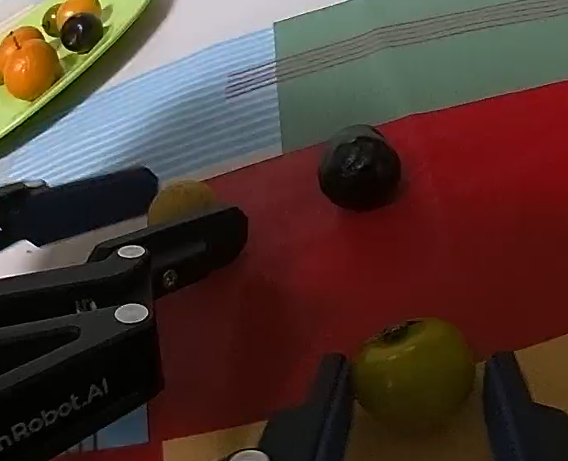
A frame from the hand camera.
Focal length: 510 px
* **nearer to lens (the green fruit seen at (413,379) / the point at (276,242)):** The green fruit seen at (413,379)
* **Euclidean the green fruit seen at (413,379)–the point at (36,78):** 11.4 in
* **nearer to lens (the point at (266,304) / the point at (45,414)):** The point at (45,414)
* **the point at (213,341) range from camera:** 6.1 in
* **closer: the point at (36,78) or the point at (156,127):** The point at (156,127)
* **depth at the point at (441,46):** 8.2 in
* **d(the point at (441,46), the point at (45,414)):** 8.0 in
